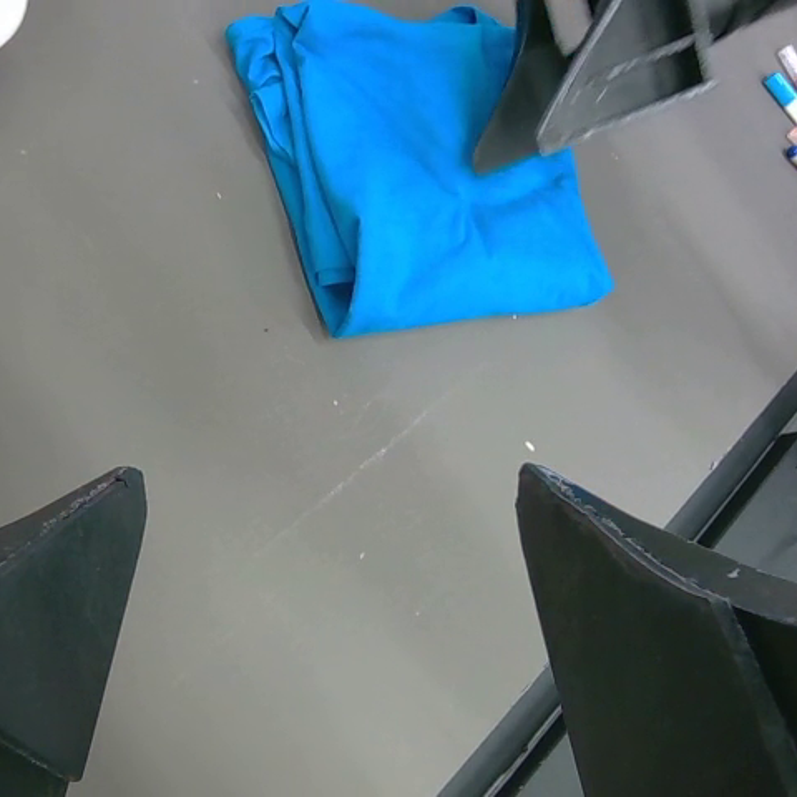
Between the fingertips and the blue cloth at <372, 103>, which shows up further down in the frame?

The fingertips.

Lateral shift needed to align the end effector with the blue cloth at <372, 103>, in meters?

right by 0.026

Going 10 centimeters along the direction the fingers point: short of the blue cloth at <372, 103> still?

Yep.

